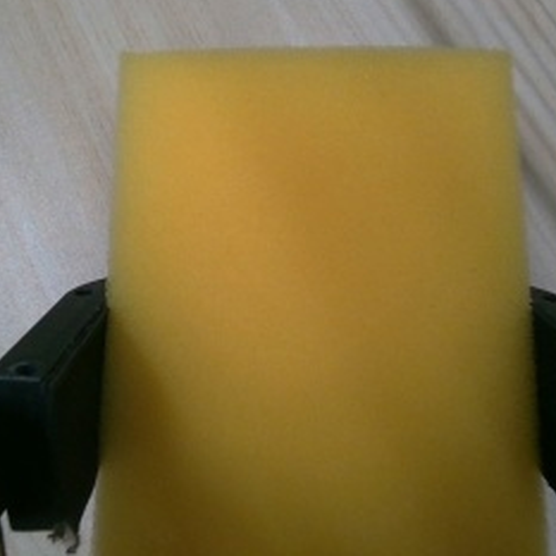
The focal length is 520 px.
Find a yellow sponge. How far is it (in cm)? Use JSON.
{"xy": [318, 423], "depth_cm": 7.7}
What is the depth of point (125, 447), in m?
0.080
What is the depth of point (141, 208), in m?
0.082
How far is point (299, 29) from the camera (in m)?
0.126
